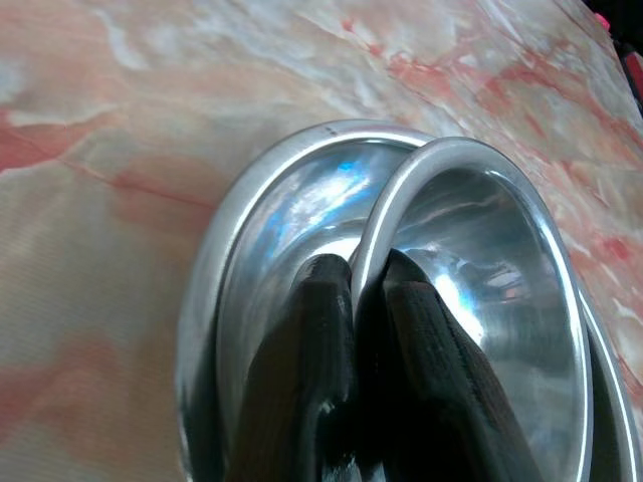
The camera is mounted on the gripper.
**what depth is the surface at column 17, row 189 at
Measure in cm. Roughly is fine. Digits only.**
12

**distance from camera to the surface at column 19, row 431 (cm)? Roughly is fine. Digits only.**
10

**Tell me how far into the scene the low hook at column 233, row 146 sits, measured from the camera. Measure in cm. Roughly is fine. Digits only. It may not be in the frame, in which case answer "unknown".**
unknown

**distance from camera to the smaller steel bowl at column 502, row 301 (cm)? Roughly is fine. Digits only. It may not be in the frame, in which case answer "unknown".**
15

